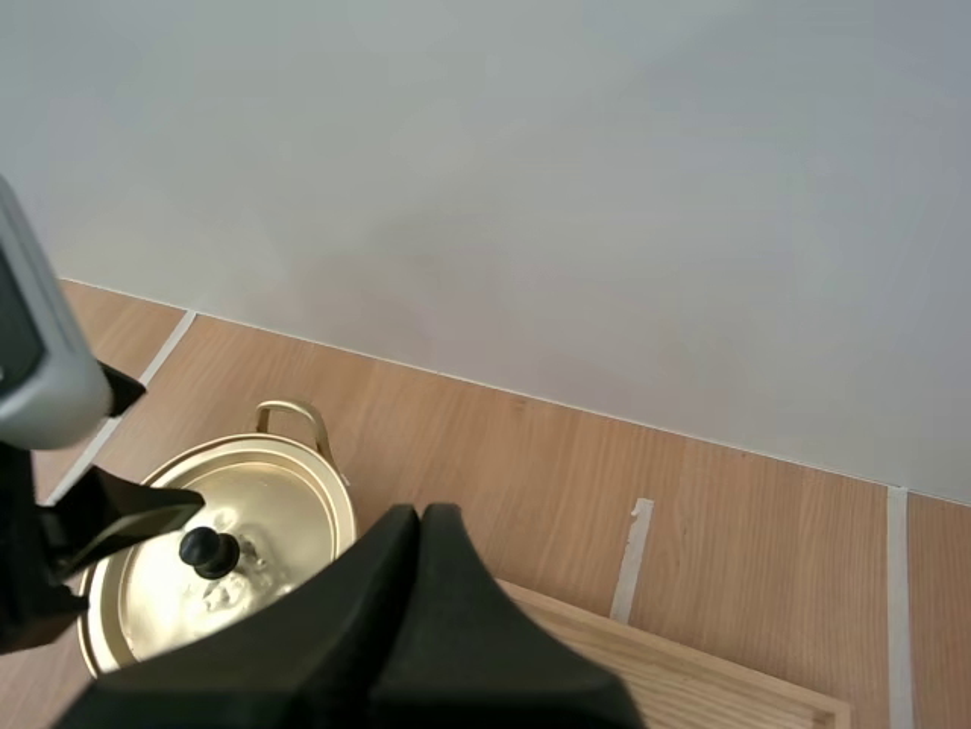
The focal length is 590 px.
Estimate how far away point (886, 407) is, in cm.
34.7
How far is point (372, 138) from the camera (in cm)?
30.9
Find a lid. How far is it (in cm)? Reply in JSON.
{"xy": [275, 523], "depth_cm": 36.8}
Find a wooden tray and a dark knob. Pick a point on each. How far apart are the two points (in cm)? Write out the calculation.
Wooden tray: at (683, 687), depth ≈ 34.9 cm
Dark knob: at (207, 550), depth ≈ 33.2 cm
Offset in the image plane ≈ 29.0 cm
Depth offset = 34.9 - 33.2 = 1.7 cm
Straight-line distance = sqrt(offset in the image plane^2 + depth offset^2) = sqrt(29.0^2 + 1.7^2) = 29.0 cm
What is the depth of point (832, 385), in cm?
34.7
